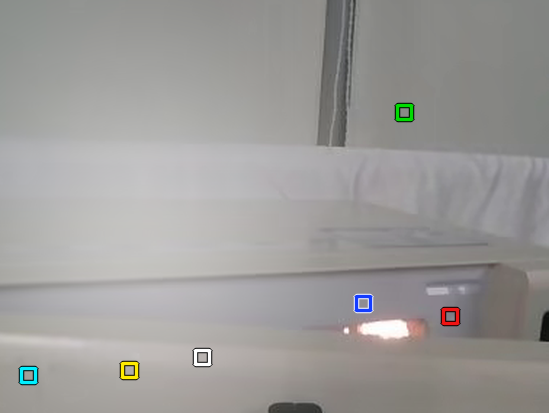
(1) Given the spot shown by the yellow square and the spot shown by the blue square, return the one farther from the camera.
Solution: The spot shown by the blue square.
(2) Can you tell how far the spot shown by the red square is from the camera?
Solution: 29 cm.
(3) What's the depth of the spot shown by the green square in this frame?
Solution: 95 cm.
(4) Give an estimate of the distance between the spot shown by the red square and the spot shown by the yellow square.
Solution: 18 cm.
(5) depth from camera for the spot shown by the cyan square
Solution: 17 cm.
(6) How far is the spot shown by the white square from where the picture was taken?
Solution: 18 cm.
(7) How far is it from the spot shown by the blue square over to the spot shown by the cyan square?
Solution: 15 cm.
